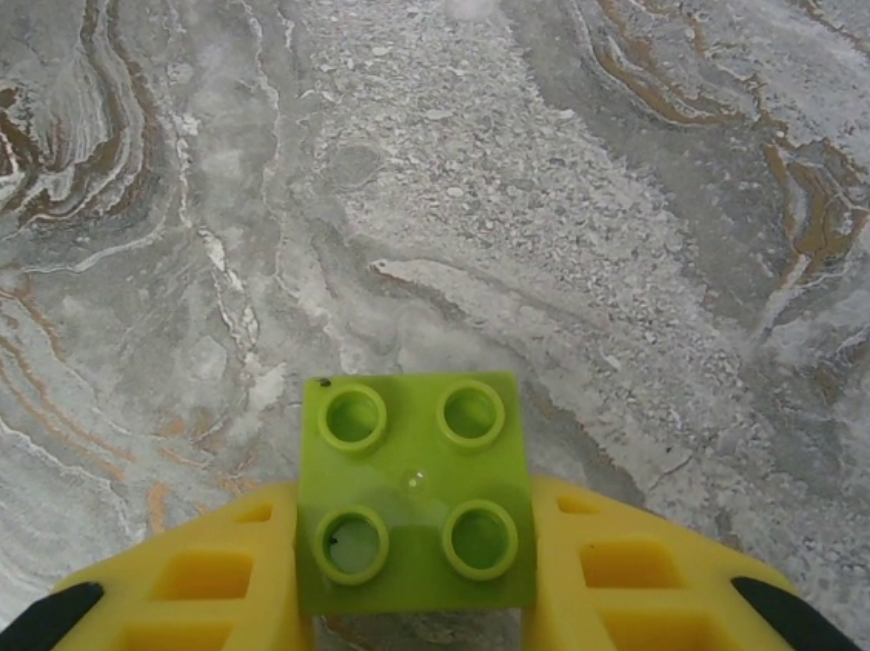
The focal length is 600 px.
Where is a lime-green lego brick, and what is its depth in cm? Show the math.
Position in the image: (407, 471)
Edges: (410, 376), (418, 610)
Apparent span = √((418 − 410)² + (610 − 376)²) = 234 px
Physical span ≈ 3.0 cm
Depth = focal length × physical span / apparent span = 600 × 3.0 / 234 = 7.7 cm
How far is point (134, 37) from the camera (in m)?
0.148
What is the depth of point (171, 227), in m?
0.130
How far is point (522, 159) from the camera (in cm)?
13.4
